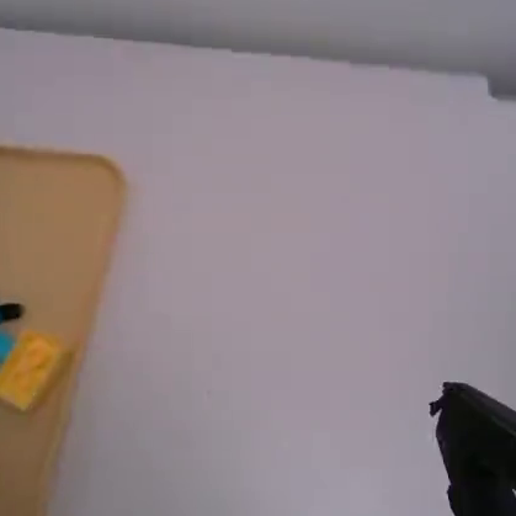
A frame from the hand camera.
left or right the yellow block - left
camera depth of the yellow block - 31.8 cm
